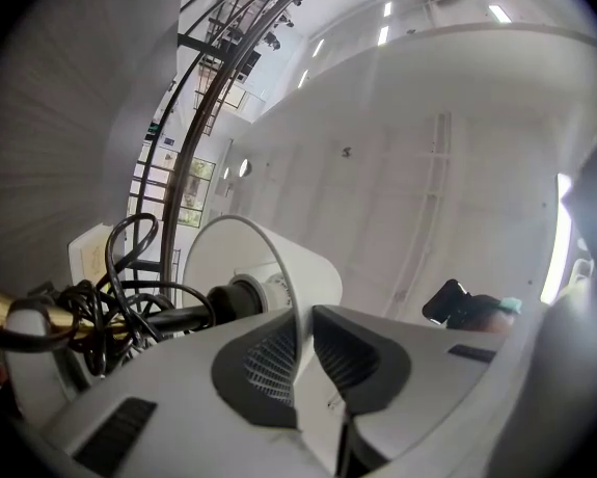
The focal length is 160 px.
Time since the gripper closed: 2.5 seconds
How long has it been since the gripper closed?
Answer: It has been 2.5 seconds since the gripper closed.
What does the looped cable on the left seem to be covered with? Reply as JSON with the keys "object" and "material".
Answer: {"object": "cable", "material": "plastic or rubber"}
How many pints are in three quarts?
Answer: Six pints.
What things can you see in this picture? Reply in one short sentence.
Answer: I can see a gripper holding the edge of a white lampshade, a tangled black cable, ceiling lights and windows.
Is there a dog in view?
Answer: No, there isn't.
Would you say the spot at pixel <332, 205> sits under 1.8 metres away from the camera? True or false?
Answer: False.
